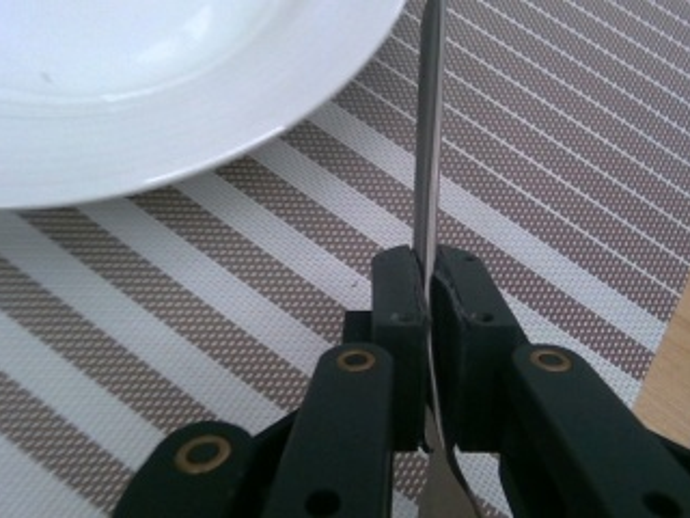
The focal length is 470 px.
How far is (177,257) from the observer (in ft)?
0.475

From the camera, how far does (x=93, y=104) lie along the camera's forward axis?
14.2 centimetres

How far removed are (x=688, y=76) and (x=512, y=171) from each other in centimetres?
9.3

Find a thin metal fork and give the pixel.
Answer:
(428,128)

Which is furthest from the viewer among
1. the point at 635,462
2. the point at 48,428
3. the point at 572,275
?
the point at 572,275

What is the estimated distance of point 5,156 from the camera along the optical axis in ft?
0.382

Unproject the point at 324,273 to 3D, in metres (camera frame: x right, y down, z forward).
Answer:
(-0.006, 0.004, 0.146)

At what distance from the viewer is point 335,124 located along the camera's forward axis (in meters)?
0.162

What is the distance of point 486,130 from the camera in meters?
0.165

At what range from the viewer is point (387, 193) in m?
0.155

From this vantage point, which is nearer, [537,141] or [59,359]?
[59,359]

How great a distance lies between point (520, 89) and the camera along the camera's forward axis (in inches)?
6.72

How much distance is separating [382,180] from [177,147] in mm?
66

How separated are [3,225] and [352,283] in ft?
0.341

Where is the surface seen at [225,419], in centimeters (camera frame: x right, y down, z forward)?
(-3.3, 4.4, 13.2)

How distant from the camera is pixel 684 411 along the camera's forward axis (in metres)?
0.140

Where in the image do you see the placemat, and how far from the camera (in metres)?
[572,162], 0.163 metres

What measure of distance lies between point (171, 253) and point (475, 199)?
0.324 ft

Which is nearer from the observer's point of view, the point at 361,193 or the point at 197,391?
the point at 197,391
